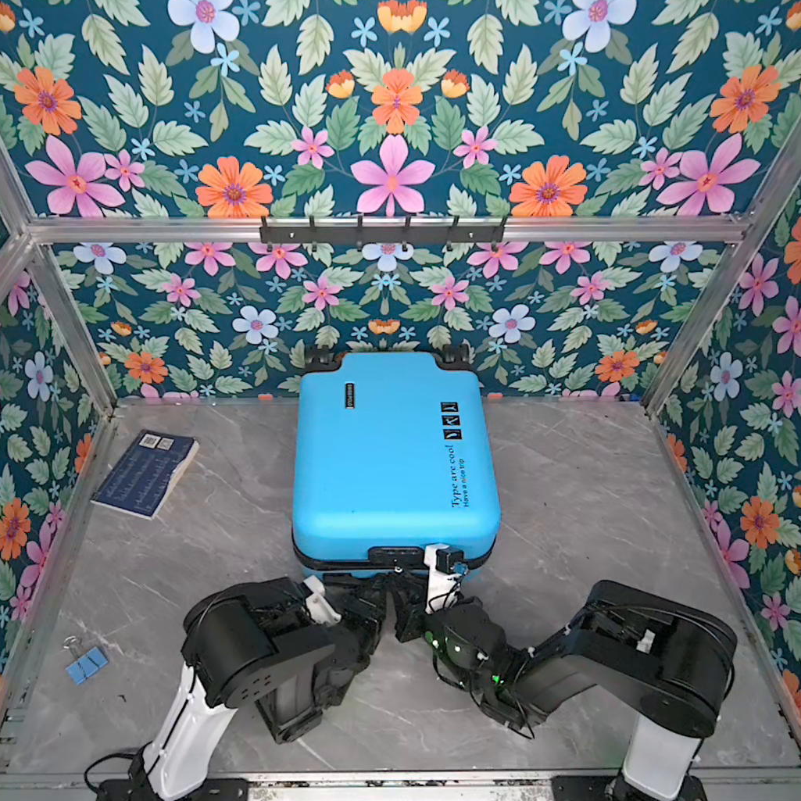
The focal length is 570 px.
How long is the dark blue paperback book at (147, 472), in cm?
18.6
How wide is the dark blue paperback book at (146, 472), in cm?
13.0
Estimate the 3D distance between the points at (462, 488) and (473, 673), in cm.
25.0
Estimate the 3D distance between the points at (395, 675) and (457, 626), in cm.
22.5
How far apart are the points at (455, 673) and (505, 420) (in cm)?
60.7
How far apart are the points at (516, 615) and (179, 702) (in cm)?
56.4
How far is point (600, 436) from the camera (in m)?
1.163
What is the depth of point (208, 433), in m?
1.167
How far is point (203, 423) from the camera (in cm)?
119.9
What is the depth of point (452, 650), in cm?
69.9
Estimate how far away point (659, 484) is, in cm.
108.8
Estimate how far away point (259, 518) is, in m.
1.044
